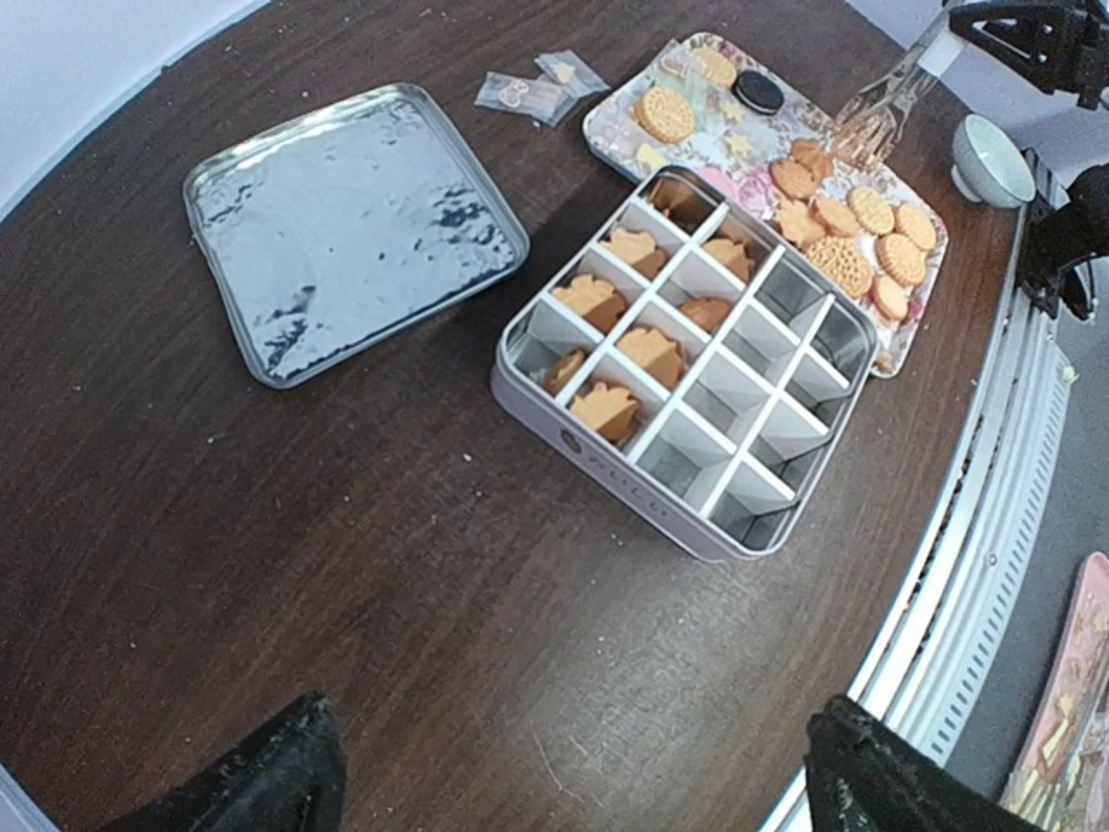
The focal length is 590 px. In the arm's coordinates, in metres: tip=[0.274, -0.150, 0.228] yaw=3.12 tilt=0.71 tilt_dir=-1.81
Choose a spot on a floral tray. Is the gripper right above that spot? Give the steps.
Floral tray: pixel (733, 146)
Where the gripper would land: (498, 637)
Gap right in the picture ≈ 0.168 m
Gap up in the picture ≈ 0.359 m
Picture right, in the arm's axes = (cos(yaw), sin(yaw)) = (cos(3.12), sin(3.12)) = (-1.000, 0.022)
Picture up, in the arm's axes = (-sin(yaw), cos(yaw)) = (-0.022, -1.000)
Move = gap right * picture right + gap up * picture up = 0.168 * (-1.000, 0.022) + 0.359 * (-0.022, -1.000) = (-0.176, -0.355) m
Goal = tip + move = (0.274, -0.150) + (-0.176, -0.355) = (0.098, -0.505) m
Distance to move = sqrt((-0.176)^2 + (-0.355)^2) = 0.396 m
Lined up (within 0.02 m)? 0.396 >= 0.02, so no
